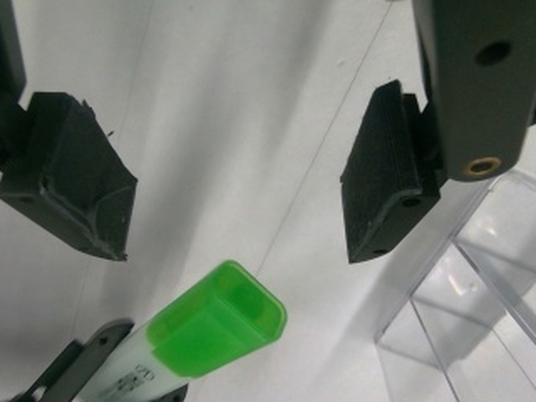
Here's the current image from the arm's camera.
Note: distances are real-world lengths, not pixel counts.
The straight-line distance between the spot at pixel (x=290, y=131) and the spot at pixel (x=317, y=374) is 164 millimetres.
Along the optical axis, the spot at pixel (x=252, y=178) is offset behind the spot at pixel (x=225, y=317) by 84 millimetres.
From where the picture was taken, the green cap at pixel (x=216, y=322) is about 100 millimetres away.
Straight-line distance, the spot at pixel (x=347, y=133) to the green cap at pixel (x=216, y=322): 110 millimetres.
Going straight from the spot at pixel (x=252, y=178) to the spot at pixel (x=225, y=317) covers 94 millimetres.
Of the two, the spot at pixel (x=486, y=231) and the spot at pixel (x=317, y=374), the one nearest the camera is the spot at pixel (x=486, y=231).
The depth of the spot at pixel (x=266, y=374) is 242 millimetres.
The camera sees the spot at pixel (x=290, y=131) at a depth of 172 millimetres.
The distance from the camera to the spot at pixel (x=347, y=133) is 171 millimetres.
